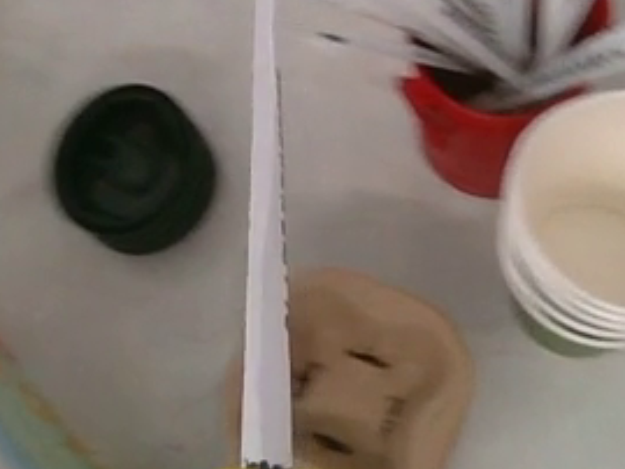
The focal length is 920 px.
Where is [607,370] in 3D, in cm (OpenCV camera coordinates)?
(15.5, 7.1, 49.5)

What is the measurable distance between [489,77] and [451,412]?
0.559 feet

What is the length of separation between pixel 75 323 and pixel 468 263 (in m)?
0.231

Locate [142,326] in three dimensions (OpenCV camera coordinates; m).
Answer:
(-0.099, 0.053, 0.533)

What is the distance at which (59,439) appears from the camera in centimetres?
47.9

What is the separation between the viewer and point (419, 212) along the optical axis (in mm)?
533

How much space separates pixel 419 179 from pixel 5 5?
1.024 ft

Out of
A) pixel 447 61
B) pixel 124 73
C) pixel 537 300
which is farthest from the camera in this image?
pixel 124 73

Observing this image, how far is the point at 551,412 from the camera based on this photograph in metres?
0.492

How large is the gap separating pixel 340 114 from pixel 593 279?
0.622 ft

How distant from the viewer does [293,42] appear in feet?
1.892

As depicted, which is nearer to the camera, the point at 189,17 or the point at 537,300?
the point at 537,300

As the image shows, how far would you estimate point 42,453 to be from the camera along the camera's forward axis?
0.425m

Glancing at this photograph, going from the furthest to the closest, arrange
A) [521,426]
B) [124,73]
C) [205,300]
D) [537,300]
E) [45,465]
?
[124,73], [205,300], [521,426], [45,465], [537,300]

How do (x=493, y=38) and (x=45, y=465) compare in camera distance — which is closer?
(x=45, y=465)

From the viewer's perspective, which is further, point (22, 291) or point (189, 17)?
point (189, 17)

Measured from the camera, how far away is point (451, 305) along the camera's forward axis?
0.515 metres

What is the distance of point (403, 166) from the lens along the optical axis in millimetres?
543

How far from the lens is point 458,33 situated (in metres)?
0.434

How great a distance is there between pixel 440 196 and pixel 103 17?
25.6 centimetres

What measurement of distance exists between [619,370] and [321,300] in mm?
169

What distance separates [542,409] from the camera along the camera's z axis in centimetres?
49.3

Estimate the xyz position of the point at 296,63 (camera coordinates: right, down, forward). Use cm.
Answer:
(-1.1, -10.8, 57.2)
